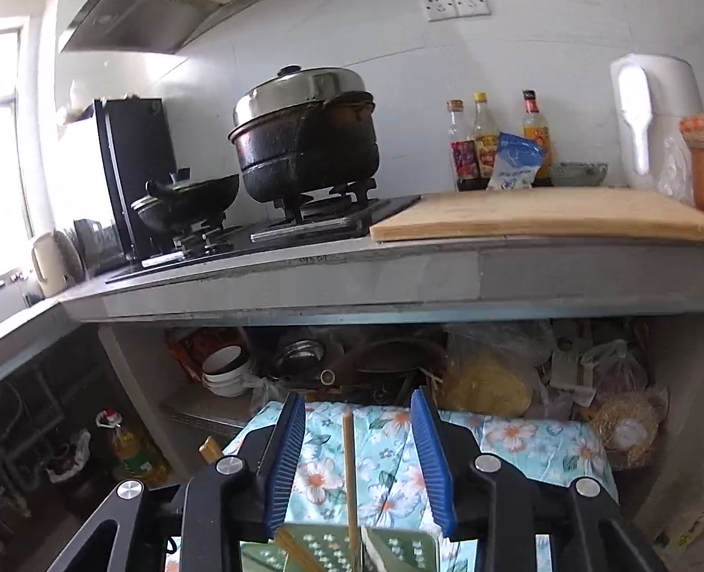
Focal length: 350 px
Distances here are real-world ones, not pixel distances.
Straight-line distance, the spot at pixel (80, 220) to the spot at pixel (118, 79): 69.1 centimeters.
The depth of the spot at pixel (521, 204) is 42.2 centimeters.
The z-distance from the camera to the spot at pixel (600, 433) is 46.1 centimeters.
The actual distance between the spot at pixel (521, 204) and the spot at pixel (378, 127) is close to 58.9 centimeters.
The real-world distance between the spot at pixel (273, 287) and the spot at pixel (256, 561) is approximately 34.3 centimeters.
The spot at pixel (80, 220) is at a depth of 117.2 centimeters.
